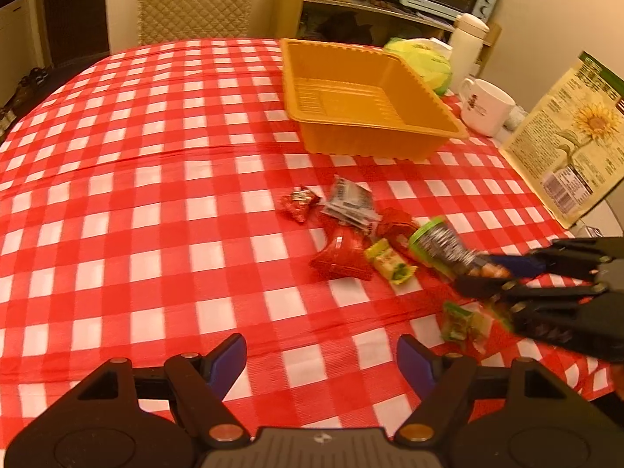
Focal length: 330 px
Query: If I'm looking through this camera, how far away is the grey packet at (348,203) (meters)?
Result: Approx. 0.266 m.
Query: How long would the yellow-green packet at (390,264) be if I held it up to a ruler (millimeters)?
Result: Approx. 47 mm.
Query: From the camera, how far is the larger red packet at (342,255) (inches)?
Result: Approx. 10.3 in.
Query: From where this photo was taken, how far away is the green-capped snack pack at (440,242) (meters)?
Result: Approx. 0.241 m.
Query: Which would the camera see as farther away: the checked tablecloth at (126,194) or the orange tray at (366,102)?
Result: The orange tray.
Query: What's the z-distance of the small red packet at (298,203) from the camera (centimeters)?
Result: Approx. 30.0 cm.
